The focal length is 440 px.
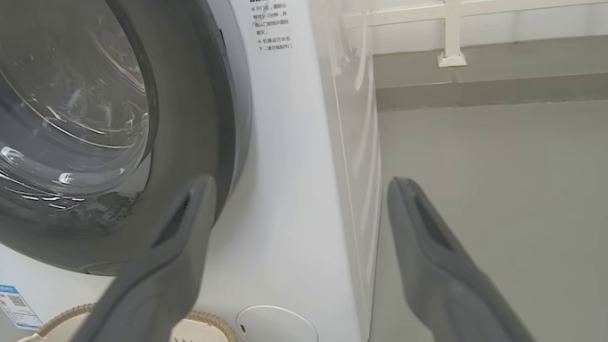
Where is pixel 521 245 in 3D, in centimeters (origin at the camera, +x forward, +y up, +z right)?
(72.2, -11.7, 34.3)

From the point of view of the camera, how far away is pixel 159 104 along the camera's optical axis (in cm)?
36.4

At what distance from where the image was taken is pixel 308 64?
1.142 feet

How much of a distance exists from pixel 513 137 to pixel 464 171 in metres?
0.161

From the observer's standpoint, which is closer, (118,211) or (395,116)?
(118,211)

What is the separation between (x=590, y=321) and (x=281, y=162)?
0.478m

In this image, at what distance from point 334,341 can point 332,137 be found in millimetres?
284

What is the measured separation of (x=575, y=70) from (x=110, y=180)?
100.1 cm

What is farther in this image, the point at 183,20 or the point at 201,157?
the point at 201,157

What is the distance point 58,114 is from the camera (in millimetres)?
486

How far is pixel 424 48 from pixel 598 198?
0.552 metres

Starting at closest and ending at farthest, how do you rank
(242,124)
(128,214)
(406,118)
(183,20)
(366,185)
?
(183,20) → (242,124) → (128,214) → (366,185) → (406,118)

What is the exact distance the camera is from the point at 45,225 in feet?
1.619

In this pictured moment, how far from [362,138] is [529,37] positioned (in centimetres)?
82.4

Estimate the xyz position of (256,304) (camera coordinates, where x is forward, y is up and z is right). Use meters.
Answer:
(0.542, -0.158, -0.059)

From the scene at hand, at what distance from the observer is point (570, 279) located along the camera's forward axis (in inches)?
25.81

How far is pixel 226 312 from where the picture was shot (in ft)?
1.857

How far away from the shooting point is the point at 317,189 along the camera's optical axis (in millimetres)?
421

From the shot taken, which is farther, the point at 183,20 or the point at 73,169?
the point at 73,169

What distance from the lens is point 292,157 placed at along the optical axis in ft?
1.329

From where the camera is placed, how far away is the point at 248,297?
1.770 ft

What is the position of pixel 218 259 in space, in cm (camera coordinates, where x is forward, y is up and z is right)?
(50.7, -10.0, -9.8)

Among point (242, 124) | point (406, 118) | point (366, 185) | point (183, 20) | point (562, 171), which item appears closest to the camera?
point (183, 20)
